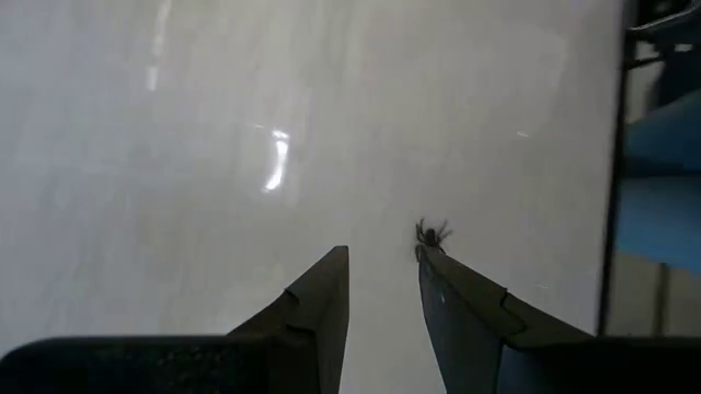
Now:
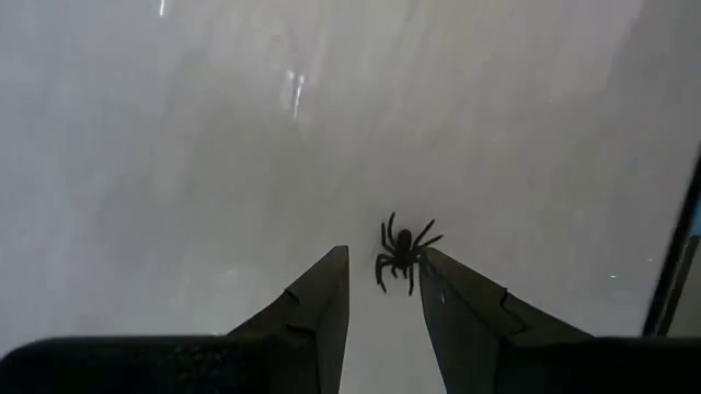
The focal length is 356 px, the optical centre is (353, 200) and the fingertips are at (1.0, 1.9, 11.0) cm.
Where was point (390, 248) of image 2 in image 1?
[423, 241]
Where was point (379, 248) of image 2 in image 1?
[415, 240]
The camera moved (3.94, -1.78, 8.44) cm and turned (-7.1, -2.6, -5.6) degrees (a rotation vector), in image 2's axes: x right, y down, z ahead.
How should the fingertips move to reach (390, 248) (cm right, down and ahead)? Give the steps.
In image 1: (423, 241)
Lens distortion: small
With the camera's turn undone = (423, 241) rotated by (7.1, 2.6, 5.6) degrees = (437, 204)
Disparity in x = 437 - 390 = 47 px
Pixels from centre = 437 - 353 = 84 px
Depth = (focal length * move right - pixels from centre * move ahead) / disparity = (356 * 3.94 - 84 * 8.44) / 47 = (1402.64 - 708.96) / 47 = 693.68 / 47 = 14.8 cm
Right of the camera = (x - centre x) * depth / focal length = (390 - 353) * 14.8 / 356 = 1.5 cm
Down from the camera = (y - centre y) * depth / focal length = (248 - 200) * 14.8 / 356 = 2.0 cm
Offset = (right, down, depth) - fingertips = (1.5, 2.0, 14.8) - (1.0, 1.9, 11.0) = (0.5, 0.1, 3.8) cm
Would the fingertips close on that exact spot? no
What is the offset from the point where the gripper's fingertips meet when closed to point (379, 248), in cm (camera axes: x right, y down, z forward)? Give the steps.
In image 1: (415, 240)
Lens distortion: small
With the camera's turn undone = (415, 240) rotated by (7.1, 2.6, 5.6) degrees = (429, 203)
Disparity in x = 429 - 379 = 50 px
Pixels from centre = 429 - 353 = 76 px
Depth = (focal length * move right - pixels from centre * move ahead) / disparity = (356 * 3.94 - 76 * 8.44) / 50 = (1402.64 - 641.44) / 50 = 761.2 / 50 = 15.2 cm
Right of the camera = (x - centre x) * depth / focal length = (379 - 353) * 15.2 / 356 = 1.1 cm
Down from the camera = (y - centre y) * depth / focal length = (248 - 200) * 15.2 / 356 = 2.0 cm
Offset = (right, down, depth) - fingertips = (1.1, 2.0, 15.2) - (1.0, 1.9, 11.0) = (0.1, 0.1, 4.2) cm
Would the fingertips close on that exact spot? no
